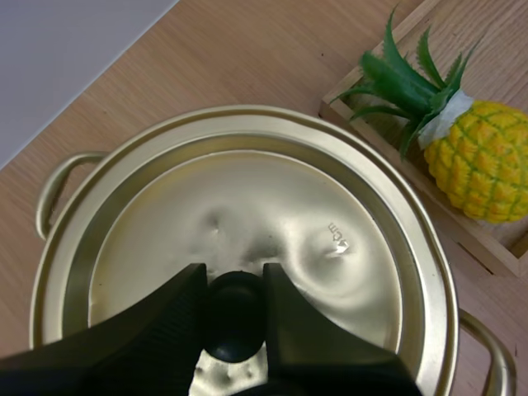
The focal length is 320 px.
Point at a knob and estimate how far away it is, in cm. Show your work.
Location: (233, 318)
Edges: (234, 271), (234, 363)
Apparent span = 363 - 271 = 92 px
True span ≈ 3.2 cm
Distance from the camera = focal length * true span / apparent span = 320 * 3.2 / 92 = 11.1 cm
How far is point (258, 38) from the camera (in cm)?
24.7
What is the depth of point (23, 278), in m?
0.234
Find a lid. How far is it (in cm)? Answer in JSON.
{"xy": [247, 223], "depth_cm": 14.5}
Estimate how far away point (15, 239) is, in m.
0.239
